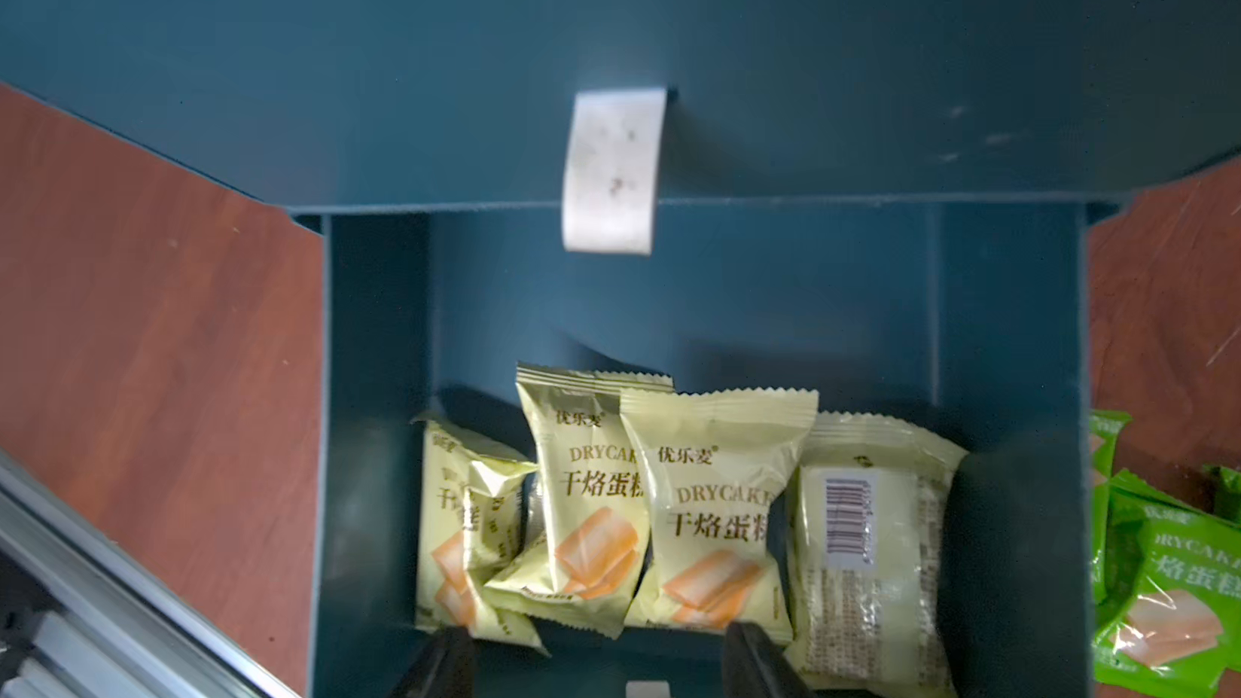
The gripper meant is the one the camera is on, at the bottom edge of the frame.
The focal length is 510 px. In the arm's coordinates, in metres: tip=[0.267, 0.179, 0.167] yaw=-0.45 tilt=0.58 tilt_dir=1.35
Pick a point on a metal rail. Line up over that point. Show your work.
Metal rail: at (59, 669)
Where the gripper would land: (638, 568)
Gap right in the image ≈ -0.357 m
Gap up in the image ≈ -0.097 m
Image right, in the arm's axes = (cos(yaw), sin(yaw)) = (cos(-0.45), sin(-0.45)) = (0.900, -0.435)
Image up, in the arm's axes = (-sin(yaw), cos(yaw)) = (0.435, 0.900)
Move = gap right × image right + gap up × image up = -0.357 × (0.900, -0.435) + (-0.097) × (0.435, 0.900) = (-0.363, 0.068) m
Goal = tip + move = (0.267, 0.179) + (-0.363, 0.068) = (-0.096, 0.247) m
Distance to move = √((-0.363)² + 0.068²) = 0.369 m
Lined up before the move (within 0.02 m)? 0.369 ≥ 0.02, so no
